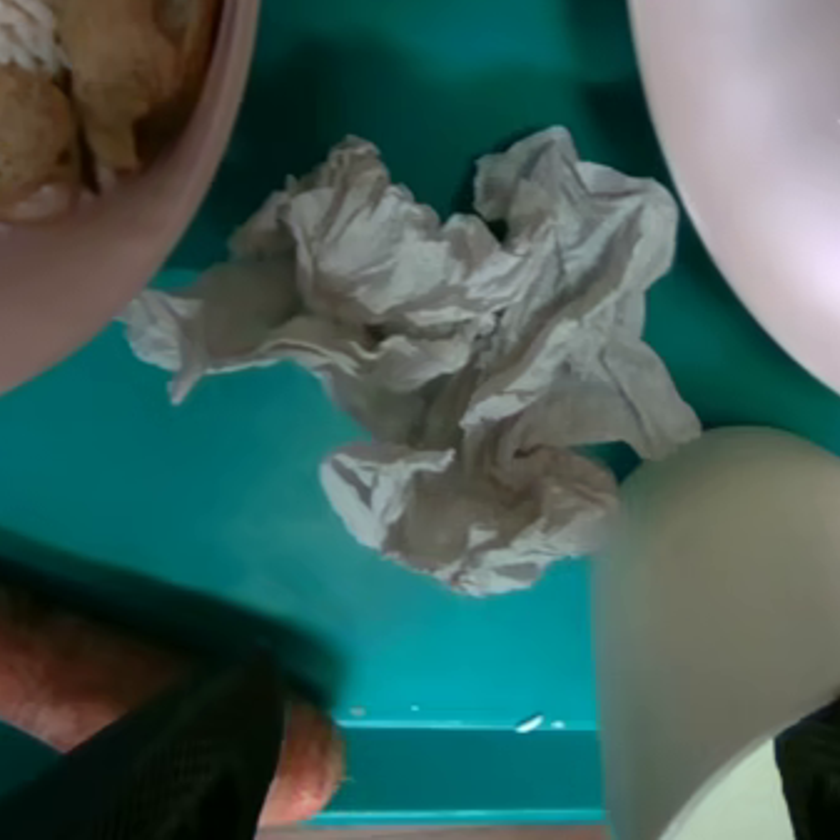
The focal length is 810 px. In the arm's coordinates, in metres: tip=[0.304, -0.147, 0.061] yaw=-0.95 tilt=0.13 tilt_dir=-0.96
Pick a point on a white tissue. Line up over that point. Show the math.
White tissue: at (462, 330)
Where the gripper would land: (505, 540)
Offset right in the image ≈ -0.005 m
Offset up in the image ≈ 0.028 m
Image right, in the arm's axes = (cos(yaw), sin(yaw)) = (cos(-0.95), sin(-0.95)) = (0.582, -0.813)
Image up, in the arm's axes = (-sin(yaw), cos(yaw)) = (0.813, 0.582)
Move = offset right × image right + offset up × image up = -0.005 × (0.582, -0.813) + 0.028 × (0.813, 0.582) = (0.020, 0.020) m
New position = tip + move = (0.304, -0.147) + (0.020, 0.020) = (0.324, -0.127) m
Length of the move = √(0.020² + 0.020²) = 0.028 m
Lined up already (within 0.02 m)? 0.028 ≥ 0.02, so no
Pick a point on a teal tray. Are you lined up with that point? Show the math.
Teal tray: at (444, 46)
Where the gripper would land: (505, 540)
Offset right in the image ≈ -0.005 m
Offset up in the image ≈ 0.065 m
Image right, in the arm's axes = (cos(yaw), sin(yaw)) = (cos(-0.95), sin(-0.95)) = (0.582, -0.813)
Image up, in the arm's axes = (-sin(yaw), cos(yaw)) = (0.813, 0.582)
Move = offset right × image right + offset up × image up = -0.005 × (0.582, -0.813) + 0.065 × (0.813, 0.582) = (0.050, 0.042) m
New position = tip + move = (0.304, -0.147) + (0.050, 0.042) = (0.354, -0.105) m
Length of the move = √(0.050² + 0.042²) = 0.065 m
Lined up (within 0.02 m)? 0.065 ≥ 0.02, so no
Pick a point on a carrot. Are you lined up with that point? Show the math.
Carrot: at (28, 661)
Where the gripper would land: (505, 540)
Offset right in the image ≈ -0.086 m
Offset up in the image ≈ -0.039 m
Image right, in the arm's axes = (cos(yaw), sin(yaw)) = (cos(-0.95), sin(-0.95)) = (0.582, -0.813)
Image up, in the arm's axes = (-sin(yaw), cos(yaw)) = (0.813, 0.582)
Move = offset right × image right + offset up × image up = -0.086 × (0.582, -0.813) + (-0.039) × (0.813, 0.582) = (-0.082, 0.047) m
New position = tip + move = (0.304, -0.147) + (-0.082, 0.047) = (0.222, -0.100) m
Length of the move = √((-0.082)² + 0.047²) = 0.095 m
Lined up (within 0.02 m)? 0.095 ≥ 0.02, so no
